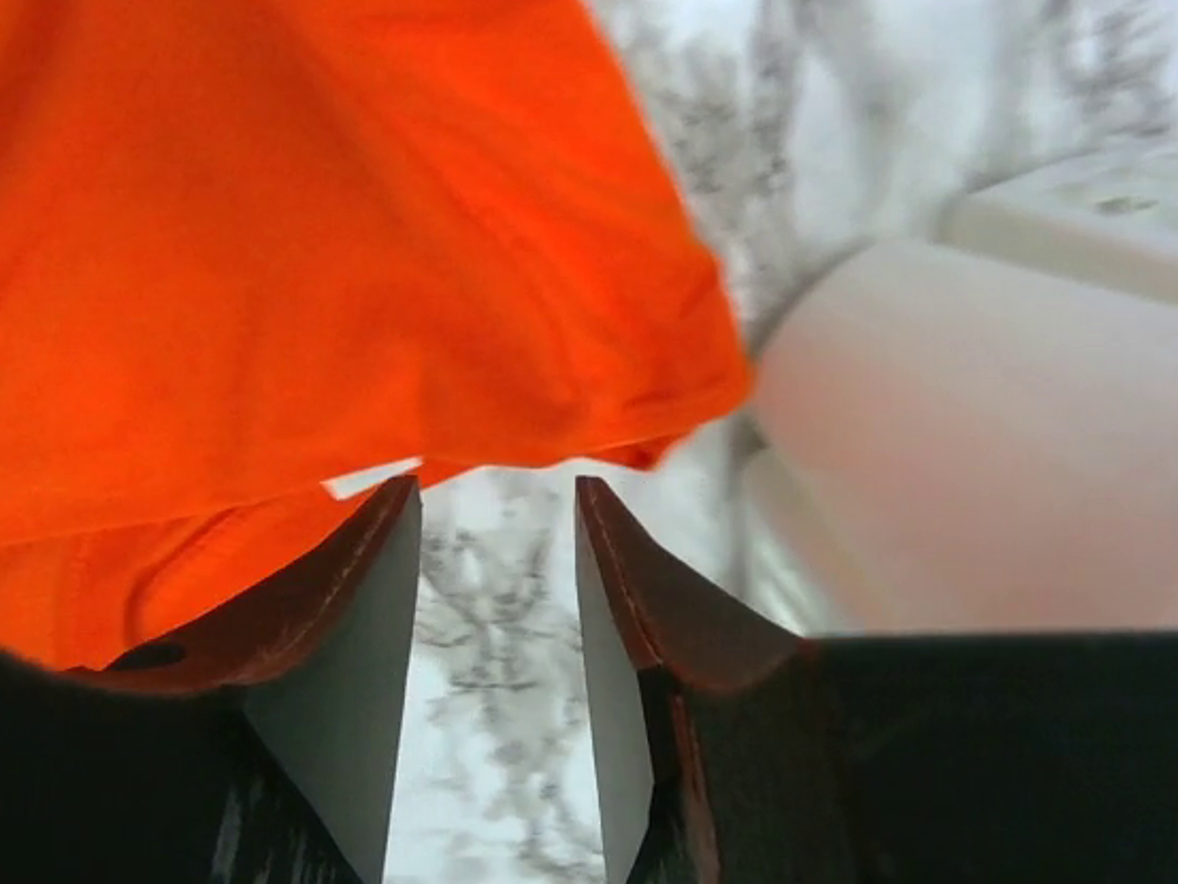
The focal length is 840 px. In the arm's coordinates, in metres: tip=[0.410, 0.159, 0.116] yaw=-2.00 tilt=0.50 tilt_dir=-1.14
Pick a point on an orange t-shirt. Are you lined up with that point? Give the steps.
Orange t-shirt: at (256, 184)
Spot straight below the gripper: (393, 308)
Error right in the image ~ -0.030 m
Error up in the image ~ 0.036 m
Image right, in the arm's axes = (cos(yaw), sin(yaw)) = (cos(-2.00), sin(-2.00)) = (-0.416, -0.909)
Image up, in the arm's axes = (-sin(yaw), cos(yaw)) = (0.909, -0.416)
Move = error right * image right + error up * image up = -0.030 * (-0.416, -0.909) + 0.036 * (0.909, -0.416) = (0.045, 0.012) m
Goal = tip + move = (0.410, 0.159) + (0.045, 0.012) = (0.455, 0.171) m
Length of the move = sqrt(0.045**2 + 0.012**2) = 0.047 m
Lined up (within 0.02 m)? 0.047 >= 0.02, so no
